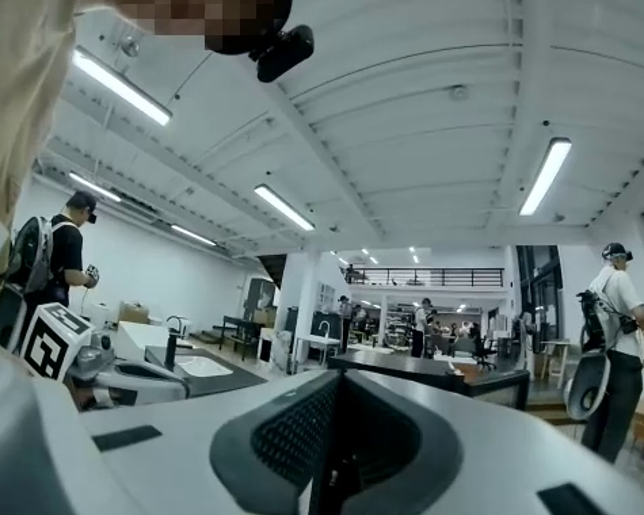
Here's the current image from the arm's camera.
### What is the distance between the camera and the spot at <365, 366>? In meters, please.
0.52 metres

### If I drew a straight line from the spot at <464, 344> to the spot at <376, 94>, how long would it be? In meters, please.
4.10 metres

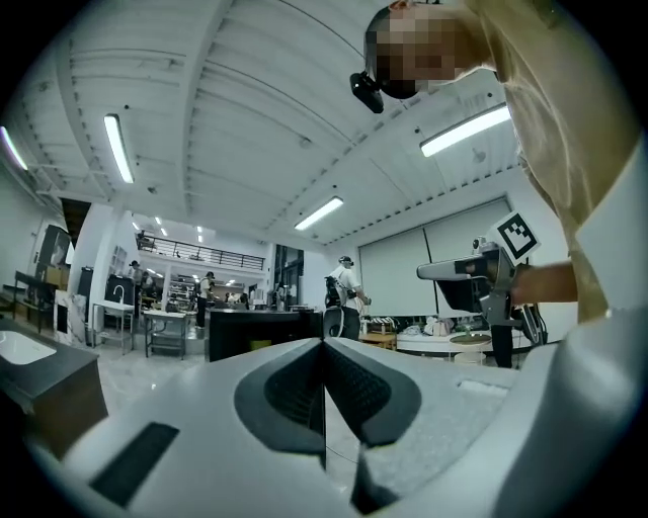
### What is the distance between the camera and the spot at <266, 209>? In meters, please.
2.96 metres

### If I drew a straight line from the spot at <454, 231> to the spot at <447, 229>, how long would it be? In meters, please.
0.15 metres

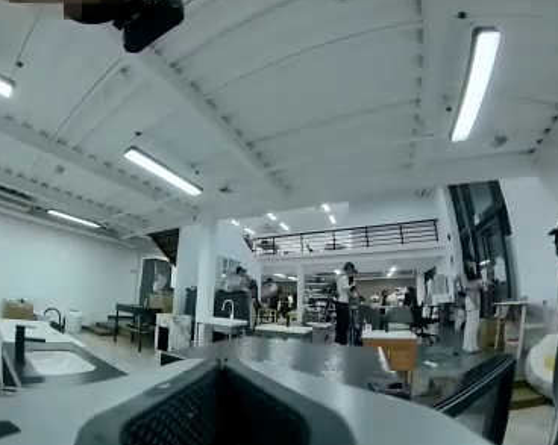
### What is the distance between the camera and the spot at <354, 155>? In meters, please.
2.94 metres

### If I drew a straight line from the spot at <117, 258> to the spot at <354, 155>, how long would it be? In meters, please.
5.45 metres

